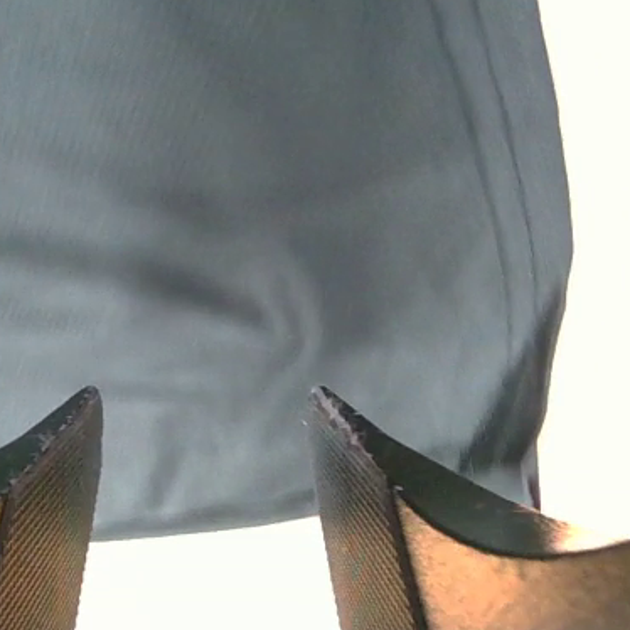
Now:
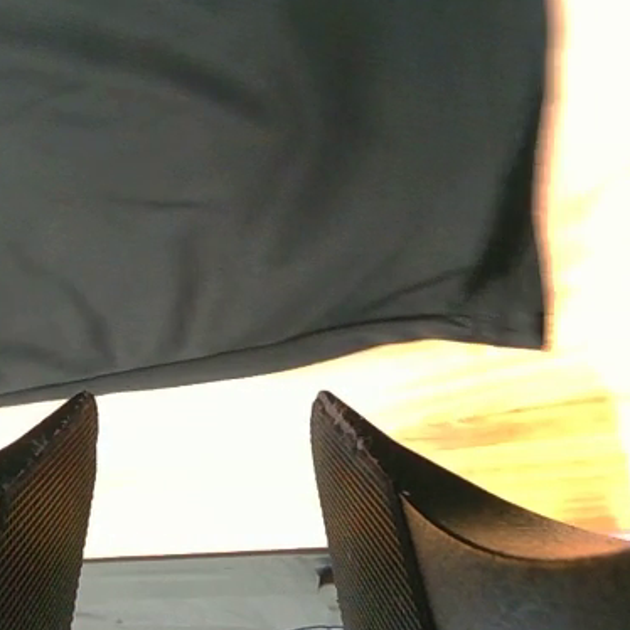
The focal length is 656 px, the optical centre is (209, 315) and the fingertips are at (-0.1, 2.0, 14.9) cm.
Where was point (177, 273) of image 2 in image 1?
[157, 447]
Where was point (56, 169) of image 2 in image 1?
[22, 357]
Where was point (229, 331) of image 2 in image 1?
[212, 493]
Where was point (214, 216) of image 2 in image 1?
[198, 406]
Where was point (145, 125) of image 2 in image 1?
[128, 325]
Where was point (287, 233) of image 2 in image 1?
[272, 425]
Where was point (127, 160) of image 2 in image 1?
[105, 354]
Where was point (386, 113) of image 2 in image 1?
[390, 320]
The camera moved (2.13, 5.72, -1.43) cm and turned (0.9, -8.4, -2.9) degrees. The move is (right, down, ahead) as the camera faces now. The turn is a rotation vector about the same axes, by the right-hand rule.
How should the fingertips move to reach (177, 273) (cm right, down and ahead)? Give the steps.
Match in image 1: (157, 447)
Lens distortion: small
With the camera's turn undone = (157, 447) rotated by (-0.9, 8.4, 2.9) degrees = (246, 457)
Parallax in y = 457 - 273 = 184 px
Pixels from centre = 457 - 315 = 142 px
Depth = (focal length * move down - pixels from centre * move ahead) / parallax = (656 * 5.72 - 142 * (-1.43)) / 184 = (3752.32 - (-203.06)) / 184 = 3955.38 / 184 = 21.5 cm
Right of the camera = (x - centre x) * depth / focal length = (177 - 209) * 21.5 / 656 = -1.0 cm
Down from the camera = (y - centre y) * depth / focal length = (273 - 315) * 21.5 / 656 = -1.4 cm
Offset = (right, down, depth) - fingertips = (-1.0, -1.4, 21.5) - (-0.1, 2.0, 14.9) = (-0.9, -3.4, 6.6) cm
Would closing now pinch that exact spot? no
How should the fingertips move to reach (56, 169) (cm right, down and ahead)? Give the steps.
Match in image 1: (22, 357)
Lens distortion: small
With the camera's turn undone = (22, 357) rotated by (-0.9, 8.4, 2.9) degrees = (120, 359)
Parallax in y = 359 - 169 = 190 px
Pixels from centre = 359 - 315 = 44 px
Depth = (focal length * move down - pixels from centre * move ahead) / parallax = (656 * 5.72 - 44 * (-1.43)) / 190 = (3752.32 - (-62.92)) / 190 = 3815.24 / 190 = 20.1 cm
Right of the camera = (x - centre x) * depth / focal length = (56 - 209) * 20.1 / 656 = -4.7 cm
Down from the camera = (y - centre y) * depth / focal length = (169 - 315) * 20.1 / 656 = -4.5 cm
Offset = (right, down, depth) - fingertips = (-4.7, -4.5, 20.1) - (-0.1, 2.0, 14.9) = (-4.6, -6.5, 5.2) cm
Would closing now pinch that exact spot? no
